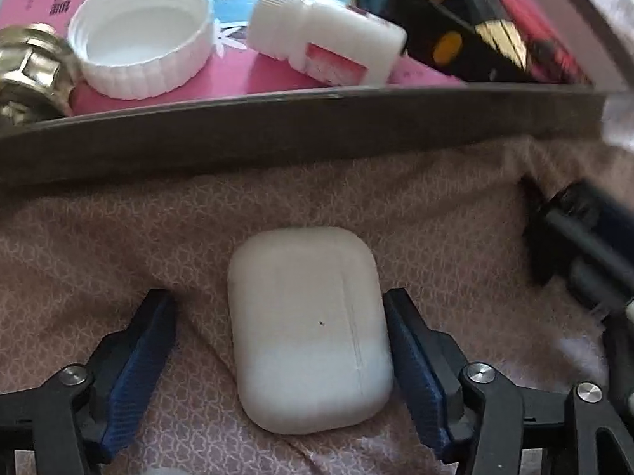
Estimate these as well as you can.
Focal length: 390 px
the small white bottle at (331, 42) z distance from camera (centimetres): 10.9
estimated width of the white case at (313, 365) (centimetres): 4.0
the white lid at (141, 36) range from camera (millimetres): 116
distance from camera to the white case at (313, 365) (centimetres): 9.1
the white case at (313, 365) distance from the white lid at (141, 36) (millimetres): 112
